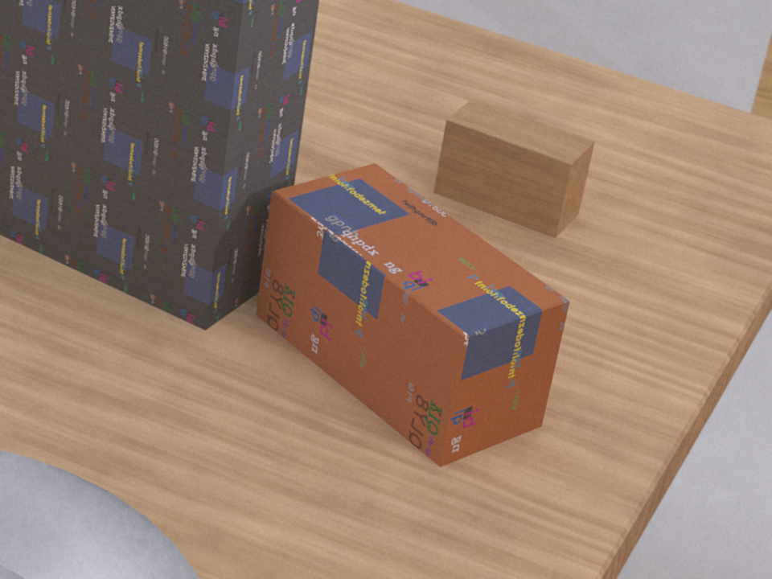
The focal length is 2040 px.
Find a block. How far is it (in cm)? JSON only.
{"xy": [513, 167], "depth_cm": 106.1}
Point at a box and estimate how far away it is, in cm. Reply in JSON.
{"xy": [410, 311], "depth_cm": 87.1}
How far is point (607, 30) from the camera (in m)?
3.003
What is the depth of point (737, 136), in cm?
120.2
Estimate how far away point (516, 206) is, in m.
1.070
